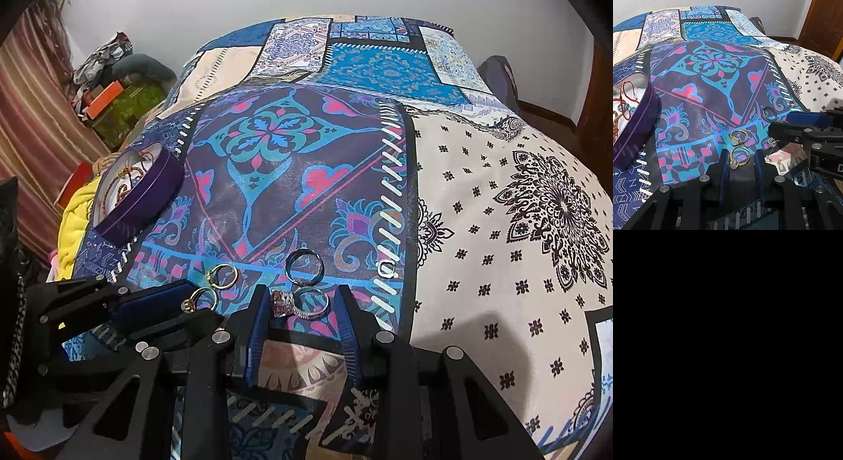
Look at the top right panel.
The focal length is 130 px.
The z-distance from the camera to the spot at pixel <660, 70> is 16cm.
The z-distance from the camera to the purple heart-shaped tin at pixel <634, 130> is 10cm.
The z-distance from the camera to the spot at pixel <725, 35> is 43cm.
